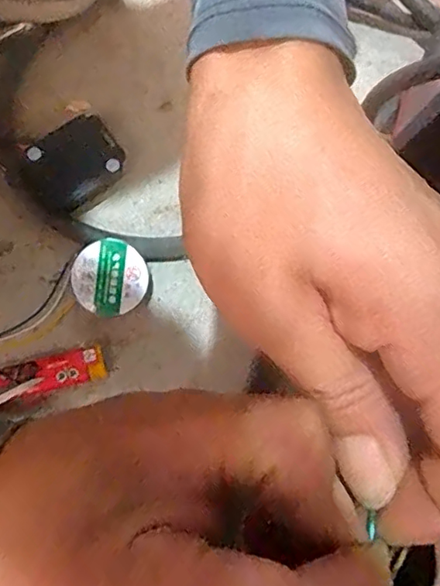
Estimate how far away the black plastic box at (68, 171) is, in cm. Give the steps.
Opposite edges: (39, 189), (115, 140)
Actual size ≈ 7.1 cm
Size in the image = √((115 - 39)² + (189 - 140)²) = 90 px
Focal length ≈ 540 px
Depth = focal length × actual size / size in the image = 540 × 7.1 / 90 = 42.6 cm
